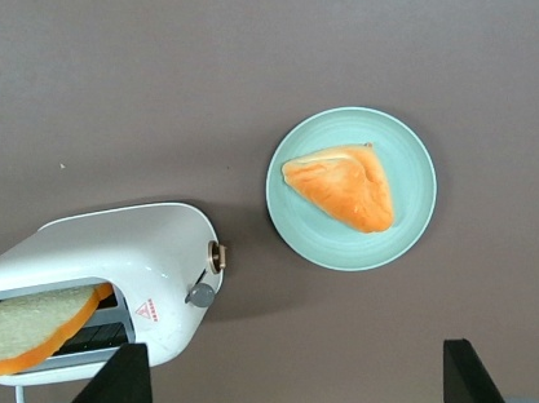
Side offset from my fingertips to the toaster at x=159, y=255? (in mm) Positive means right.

-158

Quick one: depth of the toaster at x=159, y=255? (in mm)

478

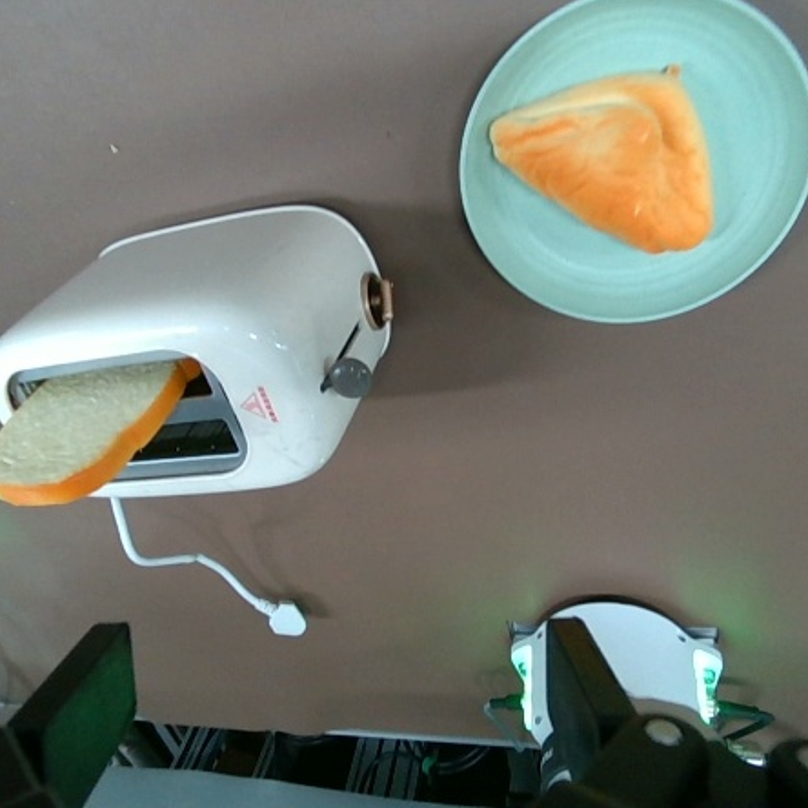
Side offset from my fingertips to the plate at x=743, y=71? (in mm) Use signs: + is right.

203

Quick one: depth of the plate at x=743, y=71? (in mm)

383

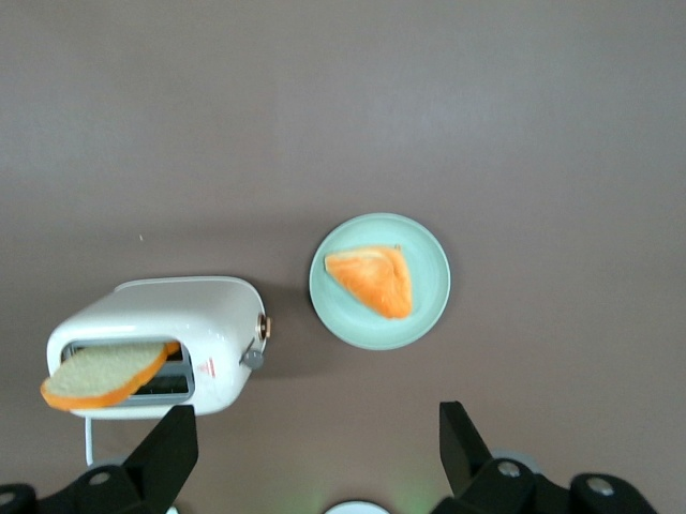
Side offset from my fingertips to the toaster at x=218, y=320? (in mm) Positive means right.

-141

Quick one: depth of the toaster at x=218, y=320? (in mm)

476

